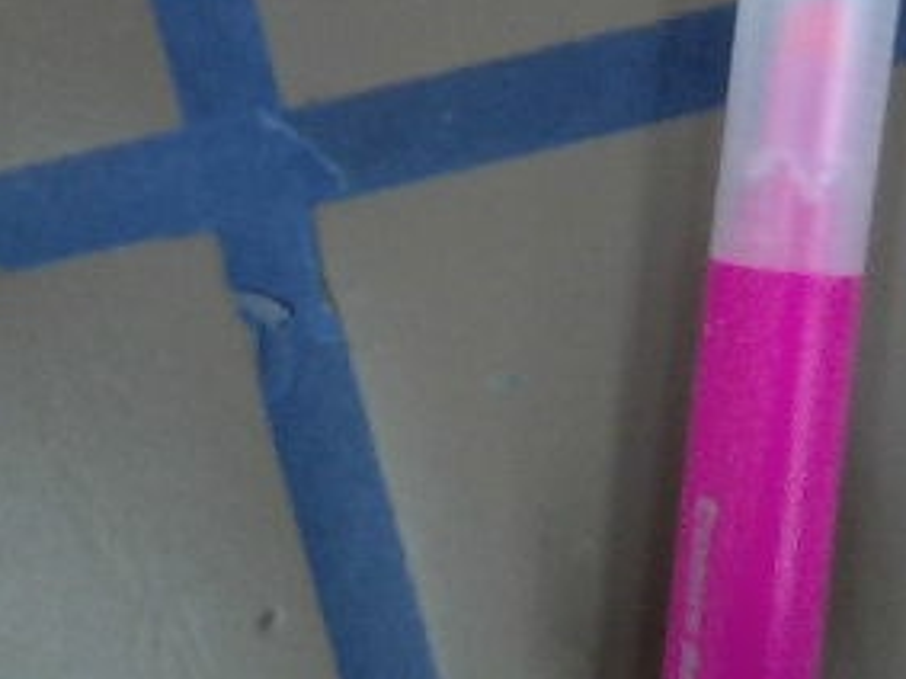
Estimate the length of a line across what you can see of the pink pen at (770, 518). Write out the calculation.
Actual span: about 1.5 cm
Edge pixels: (680, 508), (832, 526)
Apparent span = sqrt((832 - 680)^2 + (526 - 508)^2) = 153 px
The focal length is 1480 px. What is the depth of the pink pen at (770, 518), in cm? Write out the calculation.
Depth = focal length * actual span / apparent span = 1480 * 1.5 / 153 = 14.5 cm
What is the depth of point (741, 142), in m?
0.14
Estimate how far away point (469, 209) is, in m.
0.15
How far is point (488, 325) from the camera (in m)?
0.15
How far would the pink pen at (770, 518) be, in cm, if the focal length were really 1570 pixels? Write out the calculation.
Depth = focal length * actual span / apparent span = 1570 * 1.5 / 153 = 15.4 cm
